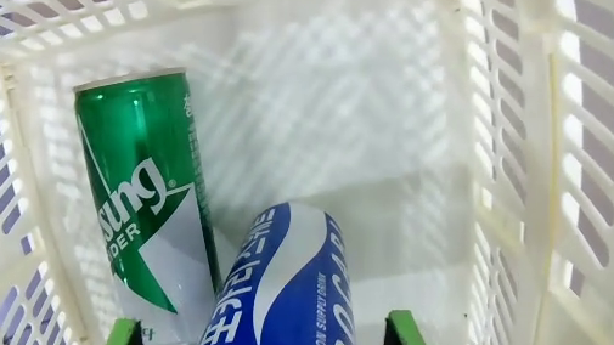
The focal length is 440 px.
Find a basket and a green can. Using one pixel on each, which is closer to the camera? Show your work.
Basket: pixel (595, 150), depth ≈ 9.0 cm
Green can: pixel (145, 198), depth ≈ 17.6 cm
Compare the depths: 9.0 < 17.6
Closer to the camera: basket
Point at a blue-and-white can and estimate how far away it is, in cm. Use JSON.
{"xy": [283, 309], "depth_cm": 12.5}
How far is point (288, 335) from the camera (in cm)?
11.3
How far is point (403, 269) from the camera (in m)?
0.226
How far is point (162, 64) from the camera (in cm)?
20.5
